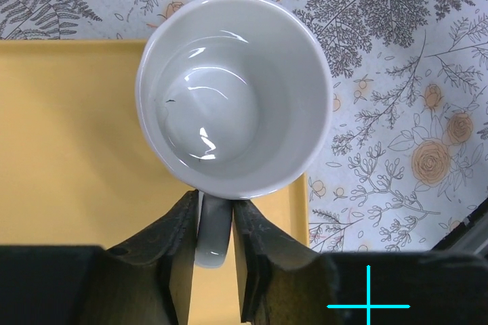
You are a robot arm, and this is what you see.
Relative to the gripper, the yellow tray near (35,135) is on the left.
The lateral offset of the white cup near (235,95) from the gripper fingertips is 1 cm to the right.
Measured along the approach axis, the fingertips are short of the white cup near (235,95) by 5 cm.
